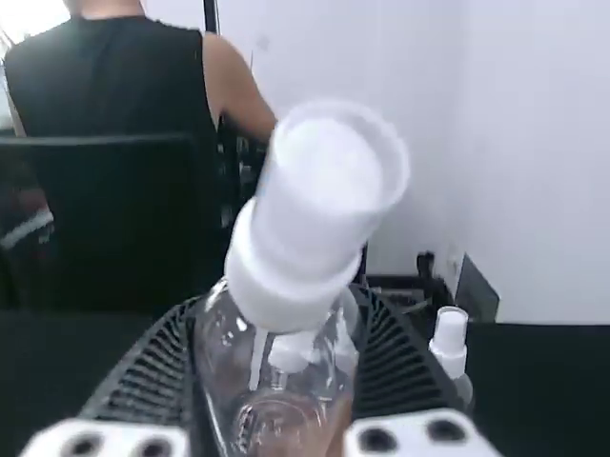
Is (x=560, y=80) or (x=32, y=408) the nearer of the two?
(x=32, y=408)

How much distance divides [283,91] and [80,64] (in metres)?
0.894

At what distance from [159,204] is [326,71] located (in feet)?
3.042

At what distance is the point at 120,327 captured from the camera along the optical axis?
443mm

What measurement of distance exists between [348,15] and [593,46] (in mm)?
932

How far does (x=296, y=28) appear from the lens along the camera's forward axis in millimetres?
1438

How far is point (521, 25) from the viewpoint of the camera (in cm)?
81.5

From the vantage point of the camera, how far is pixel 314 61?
1474mm

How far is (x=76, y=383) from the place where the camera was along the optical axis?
0.379 metres

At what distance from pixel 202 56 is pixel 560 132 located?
610 millimetres

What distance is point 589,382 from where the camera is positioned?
36.8 cm

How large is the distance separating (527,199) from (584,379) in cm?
52.7

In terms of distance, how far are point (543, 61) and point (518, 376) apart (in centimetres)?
60.5

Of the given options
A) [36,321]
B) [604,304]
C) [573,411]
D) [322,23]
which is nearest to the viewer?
[573,411]

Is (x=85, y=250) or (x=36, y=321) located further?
(x=85, y=250)

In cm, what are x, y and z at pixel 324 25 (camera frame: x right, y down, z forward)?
(8.2, -65.1, 143.4)

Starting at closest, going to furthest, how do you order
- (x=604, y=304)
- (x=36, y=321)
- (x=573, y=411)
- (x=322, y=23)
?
(x=573, y=411) → (x=36, y=321) → (x=604, y=304) → (x=322, y=23)

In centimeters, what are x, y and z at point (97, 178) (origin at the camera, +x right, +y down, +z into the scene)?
(-33.4, -7.3, 71.9)

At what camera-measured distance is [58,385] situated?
1.239ft

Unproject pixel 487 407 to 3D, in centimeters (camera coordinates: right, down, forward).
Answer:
(15.1, 14.9, 35.0)

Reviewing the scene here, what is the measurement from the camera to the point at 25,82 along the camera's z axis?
71.7 cm

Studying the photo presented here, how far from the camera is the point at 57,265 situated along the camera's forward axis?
81.6 centimetres
